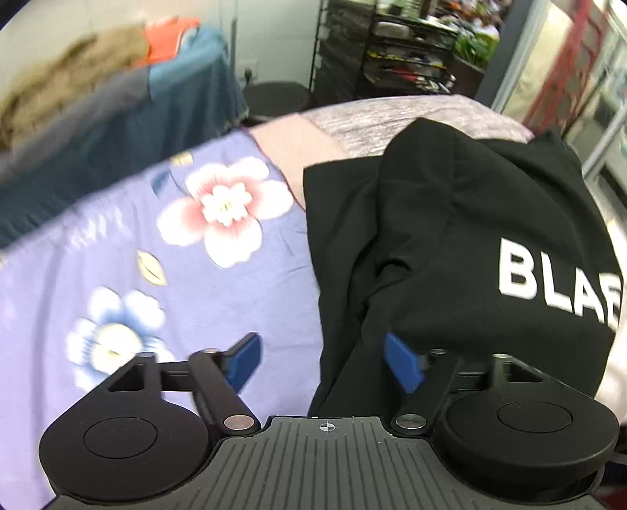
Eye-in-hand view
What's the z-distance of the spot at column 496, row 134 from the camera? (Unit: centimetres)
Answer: approximately 39.1 cm
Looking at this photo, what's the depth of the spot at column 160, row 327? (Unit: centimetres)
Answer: approximately 25.8 cm
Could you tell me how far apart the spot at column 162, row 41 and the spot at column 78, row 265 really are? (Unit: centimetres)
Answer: approximately 66.5 cm
